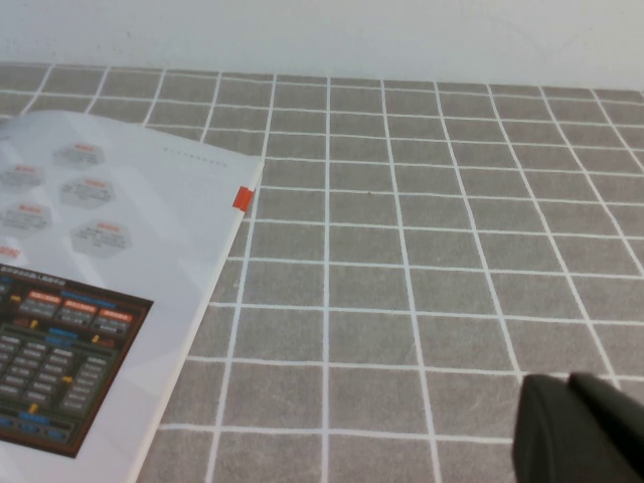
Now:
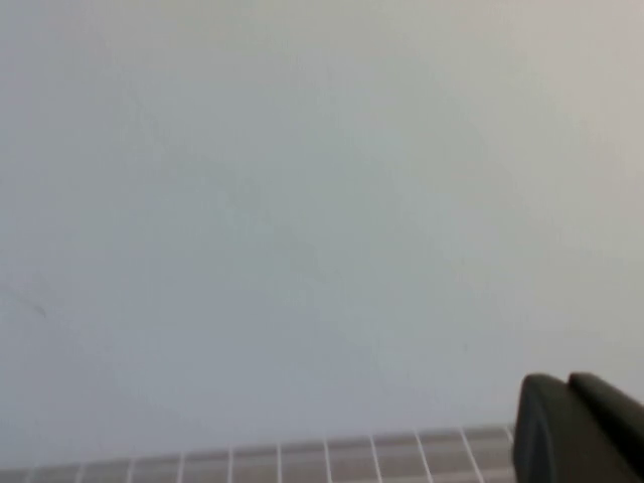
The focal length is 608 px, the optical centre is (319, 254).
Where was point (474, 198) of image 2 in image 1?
out of view
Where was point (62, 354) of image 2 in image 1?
out of view
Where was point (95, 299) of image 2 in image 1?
out of view
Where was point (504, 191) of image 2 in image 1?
out of view
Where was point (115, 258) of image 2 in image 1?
out of view
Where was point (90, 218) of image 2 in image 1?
out of view
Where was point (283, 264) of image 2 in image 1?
out of view
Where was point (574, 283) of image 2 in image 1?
out of view
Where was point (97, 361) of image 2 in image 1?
out of view
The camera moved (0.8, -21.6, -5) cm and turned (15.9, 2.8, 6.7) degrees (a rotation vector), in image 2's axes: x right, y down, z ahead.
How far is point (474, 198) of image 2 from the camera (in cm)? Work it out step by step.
In image 1: out of view, so can't triangulate
Estimated depth ≈ 54.3 cm
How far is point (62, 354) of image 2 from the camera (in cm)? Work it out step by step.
In image 1: out of view, so can't triangulate
Estimated depth ≈ 56.1 cm
